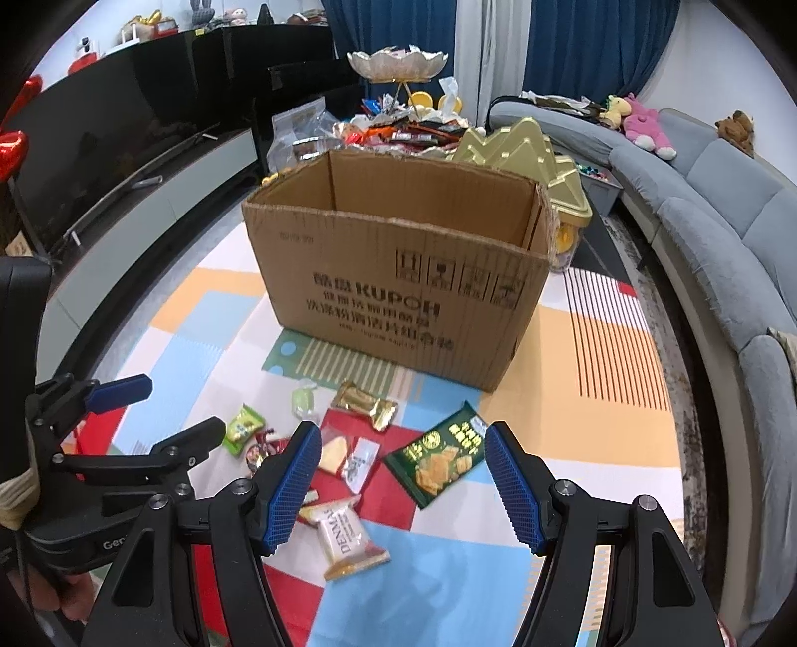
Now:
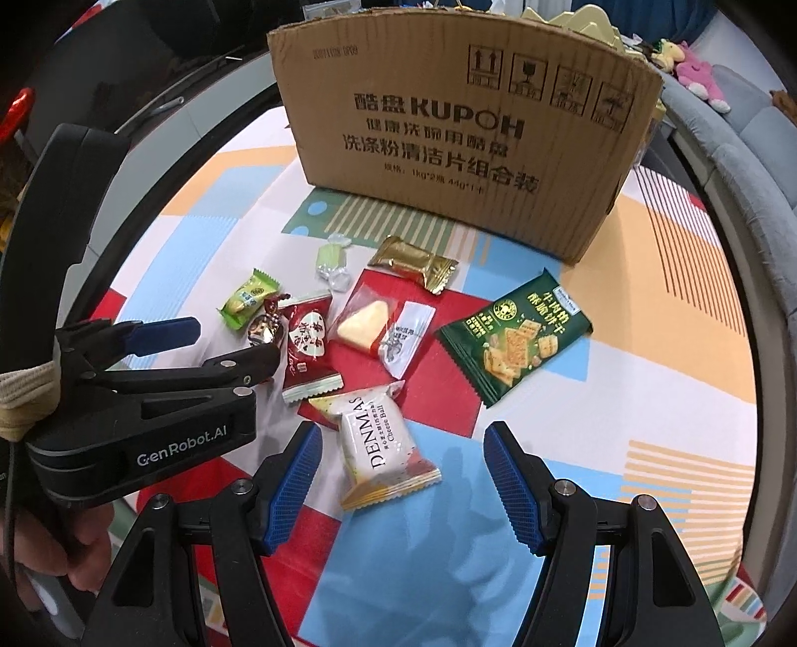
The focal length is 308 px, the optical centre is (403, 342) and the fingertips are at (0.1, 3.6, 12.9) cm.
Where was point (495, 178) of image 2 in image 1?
[422, 340]
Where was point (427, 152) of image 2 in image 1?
[370, 320]
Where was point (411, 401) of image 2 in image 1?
[366, 508]
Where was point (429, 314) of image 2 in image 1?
[375, 448]
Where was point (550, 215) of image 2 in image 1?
[467, 363]
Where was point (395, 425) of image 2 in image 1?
[356, 526]
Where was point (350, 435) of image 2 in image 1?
[326, 533]
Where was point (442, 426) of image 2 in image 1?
[389, 523]
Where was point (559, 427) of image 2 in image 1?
[474, 519]
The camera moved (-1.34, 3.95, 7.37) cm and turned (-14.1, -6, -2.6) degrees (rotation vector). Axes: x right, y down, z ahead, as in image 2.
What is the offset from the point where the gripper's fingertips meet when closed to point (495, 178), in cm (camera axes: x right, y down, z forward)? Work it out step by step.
Match in image 1: (422, 340)
Lens distortion: too large to triangulate
Depth by eye ≈ 16.0 cm
Right of the camera ≈ 5.6 cm
Down from the camera ≈ -9.8 cm
Offset = (right, down, depth) - fingertips = (5.6, -9.8, 16.0) - (0.1, 3.6, 12.9) = (5.5, -13.4, 3.1) cm
Is that point where the fingertips would close? no
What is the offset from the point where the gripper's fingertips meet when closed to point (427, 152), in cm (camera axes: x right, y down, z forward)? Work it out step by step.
Match in image 1: (370, 320)
Lens distortion: too large to triangulate
Depth by eye ≈ 16.5 cm
Right of the camera ≈ 1.5 cm
Down from the camera ≈ -11.9 cm
Offset = (right, down, depth) - fingertips = (1.5, -11.9, 16.5) - (0.1, 3.6, 12.9) = (1.4, -15.5, 3.6) cm
Is that point where the fingertips would close? no
